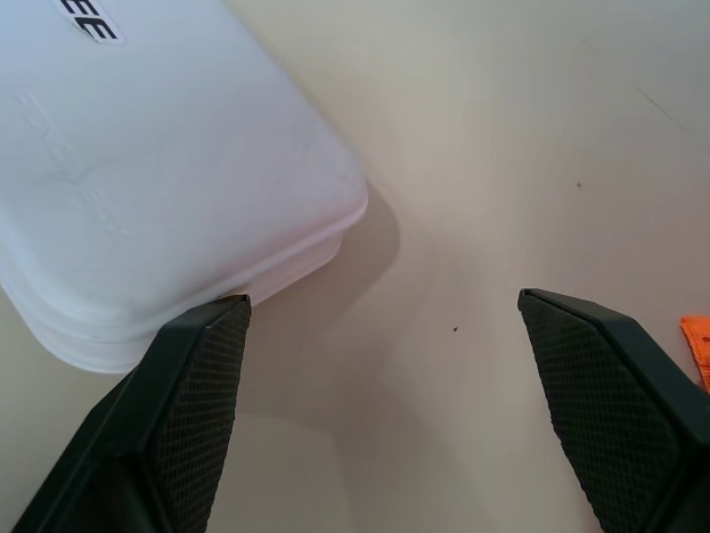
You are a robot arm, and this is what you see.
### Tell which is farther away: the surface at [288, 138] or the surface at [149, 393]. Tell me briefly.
The surface at [288, 138] is the more distant one.

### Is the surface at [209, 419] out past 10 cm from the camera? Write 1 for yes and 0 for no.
0

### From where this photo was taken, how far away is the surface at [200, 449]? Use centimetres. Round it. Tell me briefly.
Maybe 7 cm.

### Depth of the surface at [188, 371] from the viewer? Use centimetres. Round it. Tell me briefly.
Maybe 6 cm.

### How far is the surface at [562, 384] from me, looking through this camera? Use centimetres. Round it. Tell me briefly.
About 8 cm.

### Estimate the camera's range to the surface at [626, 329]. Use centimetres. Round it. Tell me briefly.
That's 7 cm.

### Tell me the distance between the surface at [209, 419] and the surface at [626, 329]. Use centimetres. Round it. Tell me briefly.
7 cm or so.

